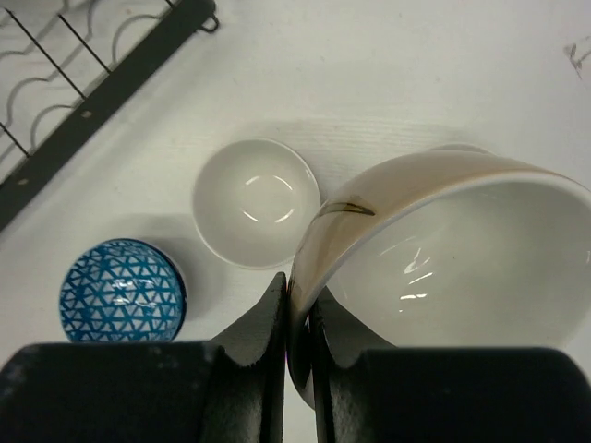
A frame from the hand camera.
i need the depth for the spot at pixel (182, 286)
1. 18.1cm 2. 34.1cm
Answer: 2
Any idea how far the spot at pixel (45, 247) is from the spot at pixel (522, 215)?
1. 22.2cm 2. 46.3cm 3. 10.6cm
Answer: 2
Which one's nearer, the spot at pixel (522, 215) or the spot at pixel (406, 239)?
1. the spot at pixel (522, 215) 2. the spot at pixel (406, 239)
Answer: 1
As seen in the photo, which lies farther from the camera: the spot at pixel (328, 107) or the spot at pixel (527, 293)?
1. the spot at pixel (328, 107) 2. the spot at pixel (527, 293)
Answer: 1
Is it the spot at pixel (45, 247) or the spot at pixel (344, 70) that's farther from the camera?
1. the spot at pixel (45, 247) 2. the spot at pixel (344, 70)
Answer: 1
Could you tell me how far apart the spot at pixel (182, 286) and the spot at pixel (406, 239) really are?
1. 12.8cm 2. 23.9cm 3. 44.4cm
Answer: 2
